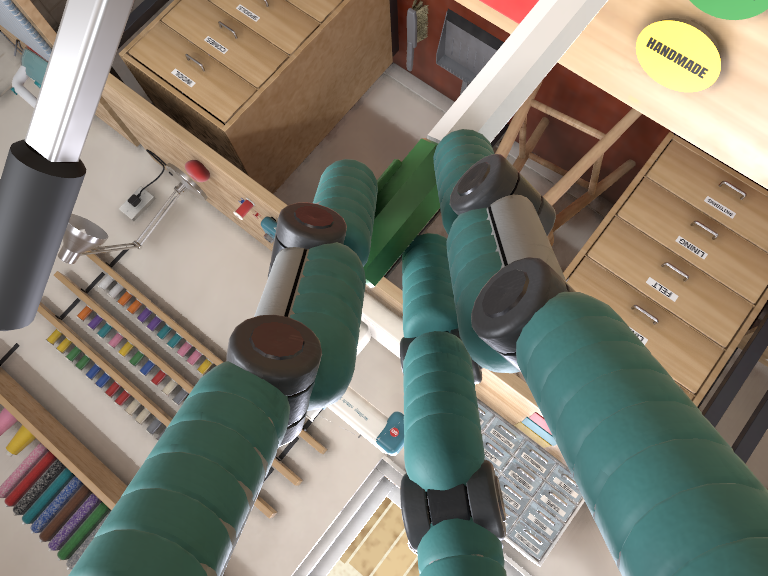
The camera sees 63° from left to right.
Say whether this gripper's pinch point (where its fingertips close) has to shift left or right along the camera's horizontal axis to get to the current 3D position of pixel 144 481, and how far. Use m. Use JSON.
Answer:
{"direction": "left", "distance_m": 0.038}

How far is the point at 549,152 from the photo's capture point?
86.41 inches

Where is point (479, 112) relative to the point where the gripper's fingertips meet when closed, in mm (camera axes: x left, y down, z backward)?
(-18, -30, -7)

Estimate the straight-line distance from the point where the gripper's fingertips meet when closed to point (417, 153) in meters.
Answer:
0.021

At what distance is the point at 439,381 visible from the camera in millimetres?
132

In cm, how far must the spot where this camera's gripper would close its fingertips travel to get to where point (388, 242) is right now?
1.0

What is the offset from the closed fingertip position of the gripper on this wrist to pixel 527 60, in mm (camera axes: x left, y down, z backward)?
(-31, -45, -7)

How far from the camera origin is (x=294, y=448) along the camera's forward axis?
2005 millimetres

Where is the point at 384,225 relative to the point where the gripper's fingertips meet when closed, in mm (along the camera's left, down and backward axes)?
(8, 1, -5)

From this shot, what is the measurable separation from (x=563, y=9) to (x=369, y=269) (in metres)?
0.089

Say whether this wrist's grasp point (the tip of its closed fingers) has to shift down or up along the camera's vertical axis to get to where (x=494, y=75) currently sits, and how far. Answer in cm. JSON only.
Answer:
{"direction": "up", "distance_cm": 4.0}

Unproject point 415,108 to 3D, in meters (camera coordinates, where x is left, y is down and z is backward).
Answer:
(-0.117, -0.667, -2.348)

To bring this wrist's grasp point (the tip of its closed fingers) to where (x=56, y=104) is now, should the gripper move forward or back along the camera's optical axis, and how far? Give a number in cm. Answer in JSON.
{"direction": "forward", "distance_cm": 5.3}

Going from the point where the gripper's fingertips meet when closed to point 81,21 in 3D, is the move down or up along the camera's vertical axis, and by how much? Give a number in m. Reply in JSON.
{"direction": "up", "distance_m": 0.070}

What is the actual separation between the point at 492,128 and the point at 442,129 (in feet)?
0.046

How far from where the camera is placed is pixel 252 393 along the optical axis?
0.303 feet

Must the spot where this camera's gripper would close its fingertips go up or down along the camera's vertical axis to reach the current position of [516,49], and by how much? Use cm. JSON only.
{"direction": "up", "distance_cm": 4.8}

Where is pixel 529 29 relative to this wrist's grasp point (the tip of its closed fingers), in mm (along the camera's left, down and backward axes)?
(-32, -54, -8)

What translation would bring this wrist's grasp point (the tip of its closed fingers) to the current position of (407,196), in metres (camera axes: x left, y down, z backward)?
(0.002, -0.007, -0.005)
